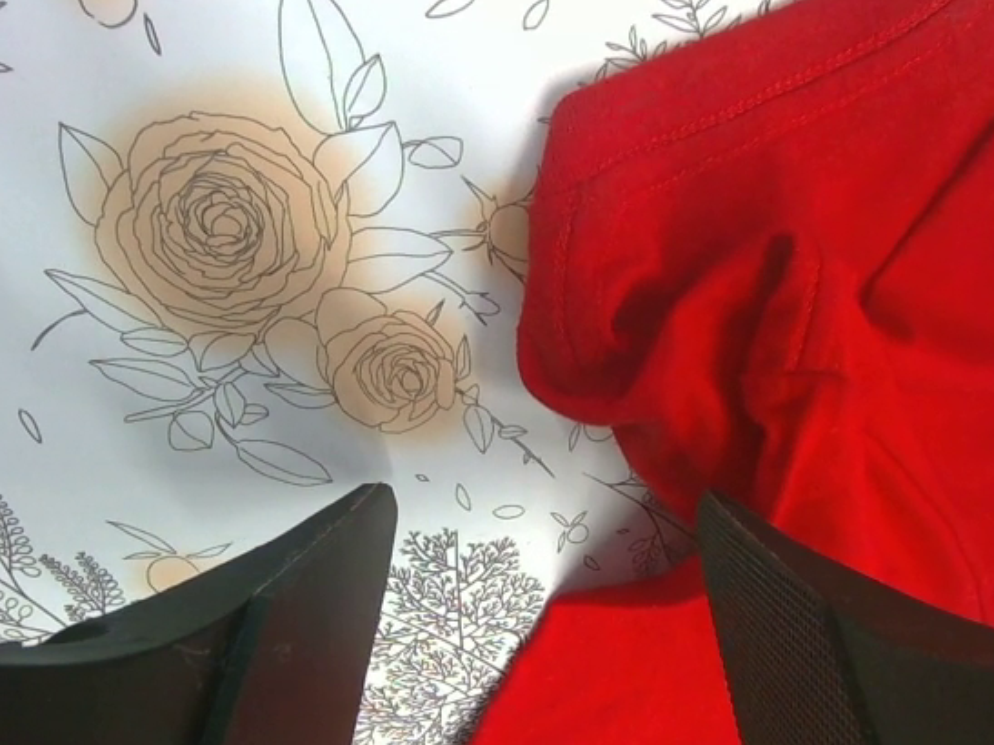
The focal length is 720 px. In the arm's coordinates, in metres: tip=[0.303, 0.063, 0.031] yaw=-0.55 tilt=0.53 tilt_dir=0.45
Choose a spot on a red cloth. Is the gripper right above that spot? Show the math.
Red cloth: at (836, 275)
Spot straight below the gripper: (516, 463)
Offset right in the image ≈ 0.054 m
Offset up in the image ≈ 0.048 m
Image right, in the arm's axes = (cos(yaw), sin(yaw)) = (cos(-0.55), sin(-0.55)) = (0.853, -0.523)
Image up, in the arm's axes = (-sin(yaw), cos(yaw)) = (0.523, 0.853)
Move = offset right * image right + offset up * image up = 0.054 * (0.853, -0.523) + 0.048 * (0.523, 0.853) = (0.071, 0.013) m
New position = tip + move = (0.303, 0.063) + (0.071, 0.013) = (0.374, 0.076) m
Distance to move = sqrt(0.071^2 + 0.013^2) = 0.072 m
Lined up (within 0.02 m)? 0.072 >= 0.02, so no
